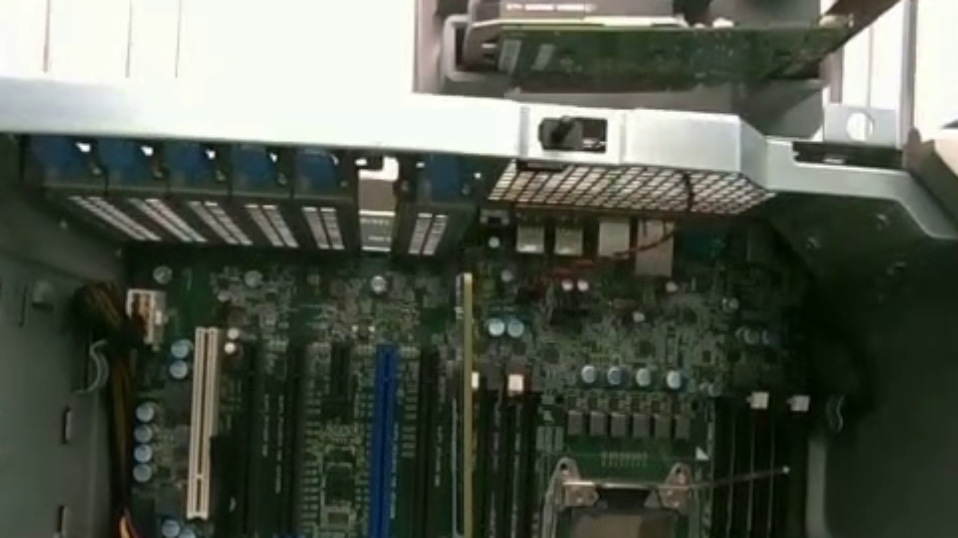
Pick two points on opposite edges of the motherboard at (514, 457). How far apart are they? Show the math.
Real size ≈ 30.4 cm
Edge pixels: (136, 486), (776, 438)
Apparent size = sqrt((776 - 136)^2 + (486 - 438)^2) = 642 px
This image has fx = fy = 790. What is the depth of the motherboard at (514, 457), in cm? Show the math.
Distance from the camera = focal length * real size / apparent size = 790 * 30.4 / 642 = 37.4 cm
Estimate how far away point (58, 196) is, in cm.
26.9
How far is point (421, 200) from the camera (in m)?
0.263
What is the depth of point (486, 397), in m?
0.370
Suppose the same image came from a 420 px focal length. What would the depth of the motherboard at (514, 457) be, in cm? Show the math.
Distance from the camera = focal length * real size / apparent size = 420 * 30.4 / 642 = 19.9 cm
